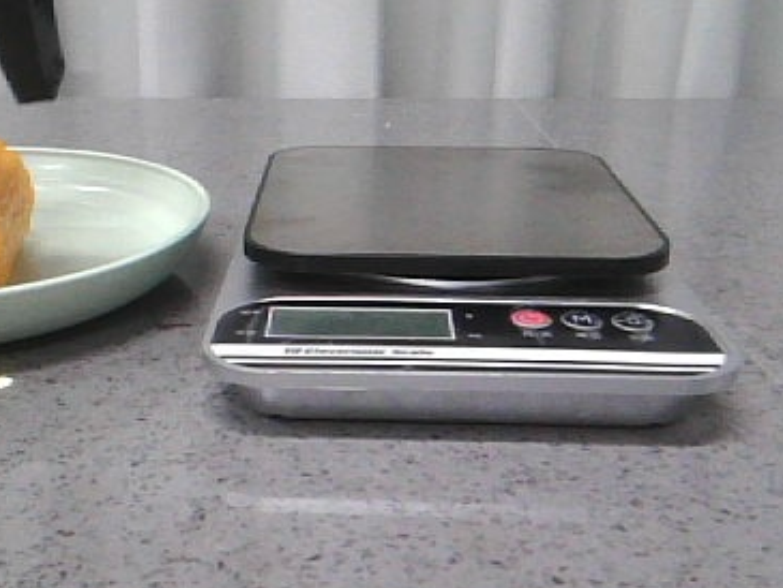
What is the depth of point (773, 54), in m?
0.819
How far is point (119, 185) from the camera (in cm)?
46.5
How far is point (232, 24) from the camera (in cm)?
81.1
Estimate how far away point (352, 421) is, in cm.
29.3
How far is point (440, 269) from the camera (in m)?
0.322
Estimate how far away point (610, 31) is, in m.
0.812
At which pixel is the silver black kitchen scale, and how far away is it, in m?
(425, 273), 0.323 m
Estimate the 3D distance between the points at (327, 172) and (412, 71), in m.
0.122
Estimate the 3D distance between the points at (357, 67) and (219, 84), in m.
0.121
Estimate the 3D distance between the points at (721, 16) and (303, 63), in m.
0.295
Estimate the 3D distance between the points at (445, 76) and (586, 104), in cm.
11.2
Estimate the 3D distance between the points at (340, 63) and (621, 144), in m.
0.247
